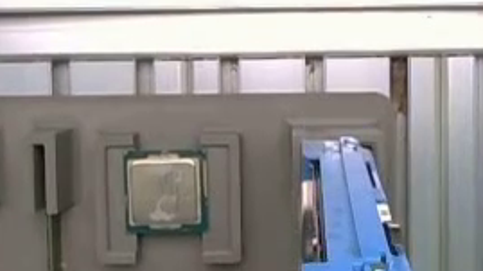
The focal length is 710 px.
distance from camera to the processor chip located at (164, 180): 31.6 cm
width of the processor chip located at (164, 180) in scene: 3.4 cm
